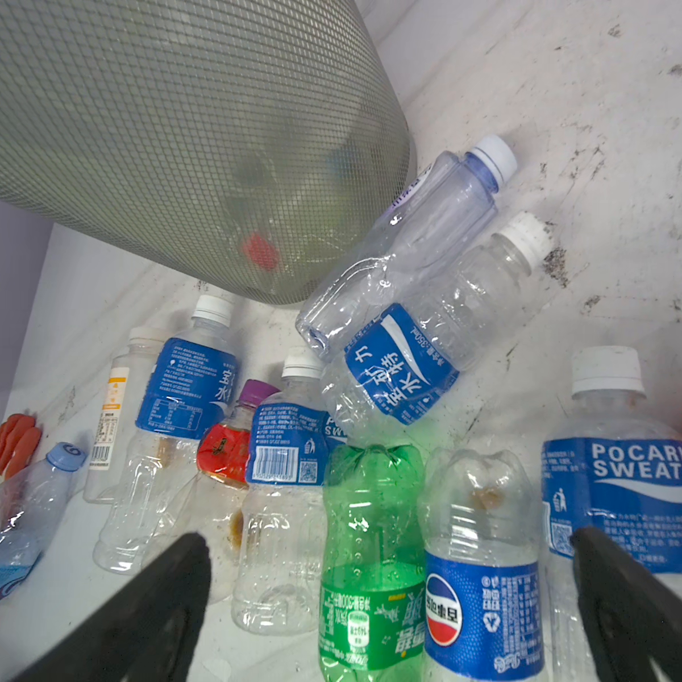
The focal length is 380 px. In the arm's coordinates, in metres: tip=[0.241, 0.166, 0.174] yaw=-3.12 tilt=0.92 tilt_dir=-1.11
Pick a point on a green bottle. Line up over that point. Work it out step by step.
Green bottle: at (375, 550)
Spot straight below the gripper: (490, 511)
Offset right in the picture ≈ -0.065 m
Offset up in the picture ≈ -0.020 m
Picture right, in the arm's axes = (cos(yaw), sin(yaw)) = (cos(-3.12), sin(-3.12)) = (-1.000, -0.022)
Picture up, in the arm's axes = (-sin(yaw), cos(yaw)) = (0.022, -1.000)
Move = offset right × picture right + offset up × picture up = -0.065 × (-1.000, -0.022) + (-0.020) × (0.022, -1.000) = (0.065, 0.021) m
Target = tip + move = (0.241, 0.166) + (0.065, 0.021) = (0.306, 0.187) m
Length of the move = √(0.065² + 0.021²) = 0.068 m
Lined up before moving (within 0.02 m)? 0.068 ≥ 0.02, so no
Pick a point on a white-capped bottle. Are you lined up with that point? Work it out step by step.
White-capped bottle: at (132, 367)
Spot straight below the gripper: (490, 511)
Offset right in the picture ≈ -0.317 m
Offset up in the picture ≈ 0.105 m
Picture right, in the arm's axes = (cos(yaw), sin(yaw)) = (cos(-3.12), sin(-3.12)) = (-1.000, -0.022)
Picture up, in the arm's axes = (-sin(yaw), cos(yaw)) = (0.022, -1.000)
Move = offset right × picture right + offset up × picture up = -0.317 × (-1.000, -0.022) + 0.105 × (0.022, -1.000) = (0.319, -0.098) m
Target = tip + move = (0.241, 0.166) + (0.319, -0.098) = (0.560, 0.068) m
Length of the move = √(0.319² + (-0.098)²) = 0.334 m
Lined up (within 0.02 m)? 0.334 ≥ 0.02, so no
